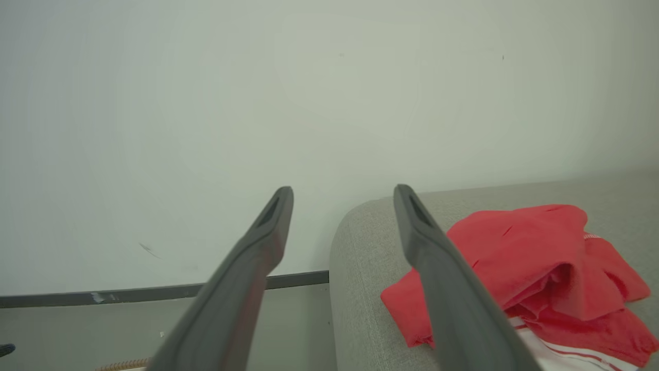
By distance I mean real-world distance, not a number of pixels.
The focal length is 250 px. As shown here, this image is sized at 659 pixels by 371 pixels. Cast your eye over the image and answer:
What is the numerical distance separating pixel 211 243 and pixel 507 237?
0.61m

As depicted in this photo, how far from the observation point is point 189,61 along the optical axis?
437mm

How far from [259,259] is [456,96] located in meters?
0.54

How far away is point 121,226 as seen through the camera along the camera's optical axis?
0.58 meters

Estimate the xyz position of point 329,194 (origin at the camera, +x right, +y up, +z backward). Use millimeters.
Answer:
(-2, -24, -582)

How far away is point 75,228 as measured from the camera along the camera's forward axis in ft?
1.86

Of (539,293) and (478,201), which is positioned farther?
(478,201)

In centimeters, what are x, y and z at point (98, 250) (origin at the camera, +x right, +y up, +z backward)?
(-57.0, -16.4, -60.0)

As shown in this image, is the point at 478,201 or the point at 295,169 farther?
the point at 295,169

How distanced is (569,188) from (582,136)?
237 mm

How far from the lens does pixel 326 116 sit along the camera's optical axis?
50.2cm

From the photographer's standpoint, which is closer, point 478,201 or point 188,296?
point 478,201

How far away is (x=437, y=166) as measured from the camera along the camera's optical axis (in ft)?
1.88

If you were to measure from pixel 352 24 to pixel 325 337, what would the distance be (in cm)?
64.3

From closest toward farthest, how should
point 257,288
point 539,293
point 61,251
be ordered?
1. point 257,288
2. point 539,293
3. point 61,251

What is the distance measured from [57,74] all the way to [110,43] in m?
0.12

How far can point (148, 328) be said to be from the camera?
1.986ft

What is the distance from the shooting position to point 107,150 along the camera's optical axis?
49.7 centimetres

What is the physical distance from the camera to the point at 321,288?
0.70m

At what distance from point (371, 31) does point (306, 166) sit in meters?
0.28

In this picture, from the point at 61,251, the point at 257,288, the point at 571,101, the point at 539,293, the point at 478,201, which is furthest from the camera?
the point at 61,251

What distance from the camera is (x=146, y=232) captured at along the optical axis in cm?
59.0

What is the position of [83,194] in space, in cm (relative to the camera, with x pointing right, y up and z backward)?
(-54.0, -2.5, -53.3)
